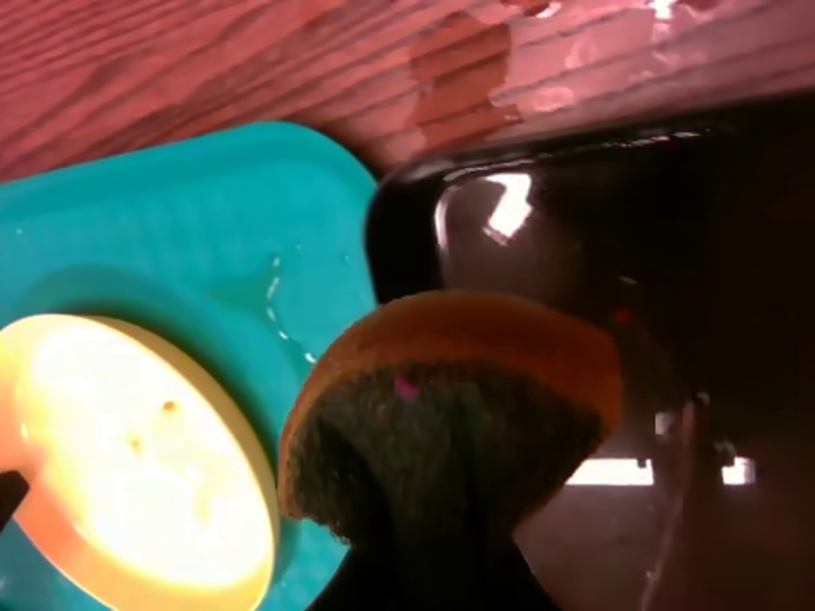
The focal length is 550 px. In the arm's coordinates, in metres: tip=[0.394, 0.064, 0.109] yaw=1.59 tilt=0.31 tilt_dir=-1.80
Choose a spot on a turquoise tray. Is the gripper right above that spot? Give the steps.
Turquoise tray: pixel (150, 221)
Going straight down, the gripper lands at: (530, 298)
Error right in the picture ≈ -0.169 m
Error up in the picture ≈ 0.015 m
Picture right, in the arm's axes = (cos(yaw), sin(yaw)) = (cos(1.59), sin(1.59)) = (-0.019, 1.000)
Picture up, in the arm's axes = (-sin(yaw), cos(yaw)) = (-1.000, -0.019)
Move = error right × picture right + error up × picture up = -0.169 × (-0.019, 1.000) + 0.015 × (-1.000, -0.019) = (-0.012, -0.169) m
Target = tip + move = (0.394, 0.064) + (-0.012, -0.169) = (0.382, -0.105) m
Distance to move = √((-0.012)² + (-0.169)²) = 0.169 m
Lined up (within 0.02 m)? 0.169 ≥ 0.02, so no
